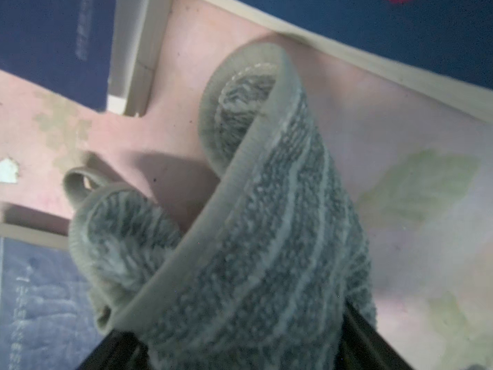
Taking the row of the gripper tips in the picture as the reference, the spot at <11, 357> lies below it.
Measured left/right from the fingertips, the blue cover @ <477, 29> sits 73mm to the right.
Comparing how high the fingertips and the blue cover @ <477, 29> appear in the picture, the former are lower.
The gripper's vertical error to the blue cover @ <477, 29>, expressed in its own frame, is 91mm up.
